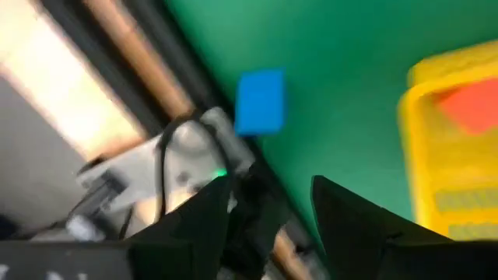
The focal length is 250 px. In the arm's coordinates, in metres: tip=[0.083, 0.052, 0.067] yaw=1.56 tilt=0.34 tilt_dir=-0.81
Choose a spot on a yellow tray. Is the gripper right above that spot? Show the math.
Yellow tray: pixel (456, 148)
Spot straight below the gripper: (292, 116)
Error right in the image ~ 0.091 m
Error up in the image ~ -0.003 m
Image right, in the arm's axes = (cos(yaw), sin(yaw)) = (cos(1.56), sin(1.56)) = (0.011, 1.000)
Image up, in the arm's axes = (-sin(yaw), cos(yaw)) = (-1.000, 0.011)
Move = error right * image right + error up * image up = 0.091 * (0.011, 1.000) + (-0.003) * (-1.000, 0.011) = (0.004, 0.091) m
Target = tip + move = (0.083, 0.052) + (0.004, 0.091) = (0.087, 0.143) m
Distance to move = sqrt(0.004**2 + 0.091**2) = 0.091 m
Lined up (within 0.02 m)? 0.091 >= 0.02, so no
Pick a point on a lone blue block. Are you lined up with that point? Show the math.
Lone blue block: pixel (259, 101)
Spot straight below the gripper: (292, 116)
Error right in the image ~ -0.020 m
Error up in the image ~ 0.013 m
Image right, in the arm's axes = (cos(yaw), sin(yaw)) = (cos(1.56), sin(1.56)) = (0.011, 1.000)
Image up, in the arm's axes = (-sin(yaw), cos(yaw)) = (-1.000, 0.011)
Move = error right * image right + error up * image up = -0.020 * (0.011, 1.000) + 0.013 * (-1.000, 0.011) = (-0.013, -0.020) m
Target = tip + move = (0.083, 0.052) + (-0.013, -0.020) = (0.070, 0.032) m
Distance to move = sqrt((-0.013)**2 + (-0.020)**2) = 0.024 m
Lined up (within 0.02 m)? 0.024 >= 0.02, so no
